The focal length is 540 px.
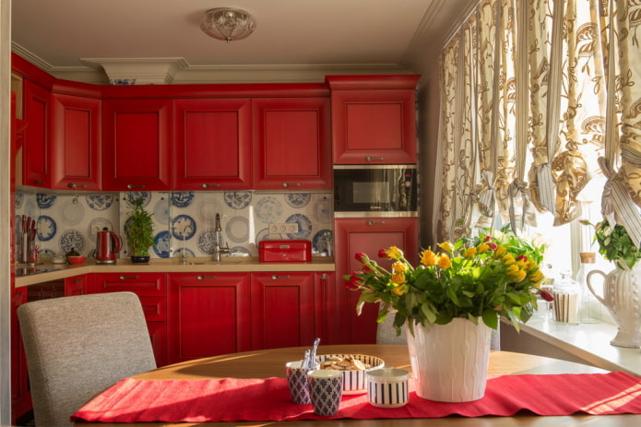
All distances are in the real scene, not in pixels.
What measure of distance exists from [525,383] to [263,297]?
9.27 feet

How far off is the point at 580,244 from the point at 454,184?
1021 millimetres

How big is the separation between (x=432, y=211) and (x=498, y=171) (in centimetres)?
172

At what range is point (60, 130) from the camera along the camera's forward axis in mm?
4113

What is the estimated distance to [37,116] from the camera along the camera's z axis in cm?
389

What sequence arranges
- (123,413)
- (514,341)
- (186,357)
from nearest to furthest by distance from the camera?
(123,413), (514,341), (186,357)

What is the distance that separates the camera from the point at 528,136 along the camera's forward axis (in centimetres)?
228

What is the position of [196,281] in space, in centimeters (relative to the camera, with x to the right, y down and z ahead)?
(-93, 51, 403)

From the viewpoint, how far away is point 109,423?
1181mm

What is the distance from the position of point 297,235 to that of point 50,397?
3140 millimetres

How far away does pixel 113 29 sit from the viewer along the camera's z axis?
3787 mm

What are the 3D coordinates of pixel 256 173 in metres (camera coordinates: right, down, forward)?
(-0.51, -0.32, 4.28)

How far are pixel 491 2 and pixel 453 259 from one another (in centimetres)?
197

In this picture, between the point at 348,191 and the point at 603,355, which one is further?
the point at 348,191

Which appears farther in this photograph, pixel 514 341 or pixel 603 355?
pixel 514 341

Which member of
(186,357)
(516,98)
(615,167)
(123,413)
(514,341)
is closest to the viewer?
(123,413)

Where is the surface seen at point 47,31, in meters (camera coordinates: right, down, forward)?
(-1.95, -1.30, 3.84)

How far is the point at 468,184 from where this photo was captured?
3068 millimetres

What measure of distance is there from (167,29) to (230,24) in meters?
0.60

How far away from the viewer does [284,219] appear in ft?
15.1

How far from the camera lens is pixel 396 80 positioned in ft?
13.6

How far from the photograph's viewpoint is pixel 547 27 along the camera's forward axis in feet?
7.04

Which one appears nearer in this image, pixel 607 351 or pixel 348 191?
pixel 607 351
